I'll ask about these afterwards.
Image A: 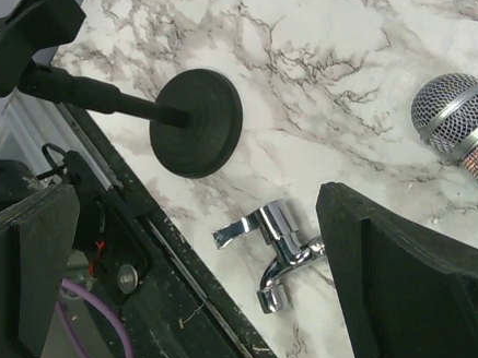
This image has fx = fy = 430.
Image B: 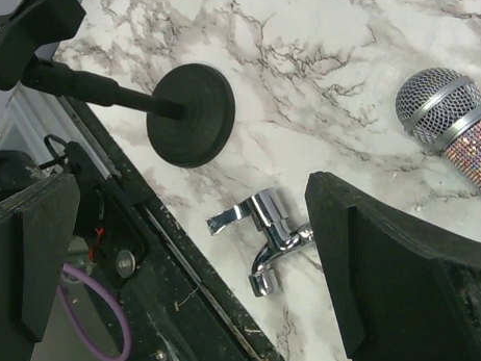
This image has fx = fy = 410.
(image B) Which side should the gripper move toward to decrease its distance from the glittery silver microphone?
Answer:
Right.
